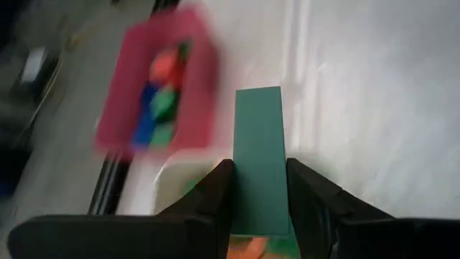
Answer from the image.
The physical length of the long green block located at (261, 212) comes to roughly 7 cm.
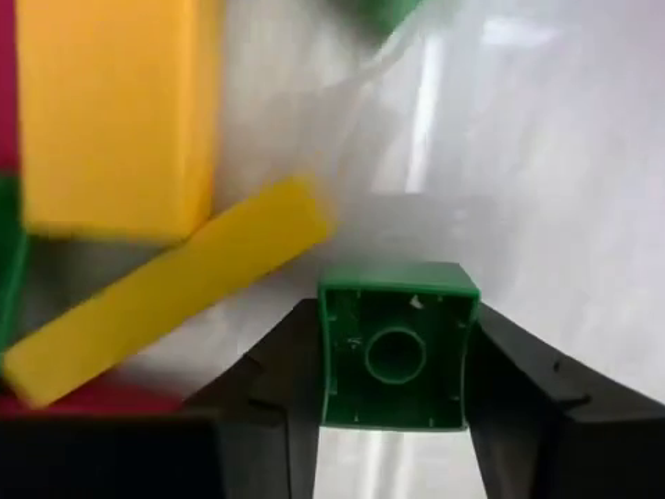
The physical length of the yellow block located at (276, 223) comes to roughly 8 cm.
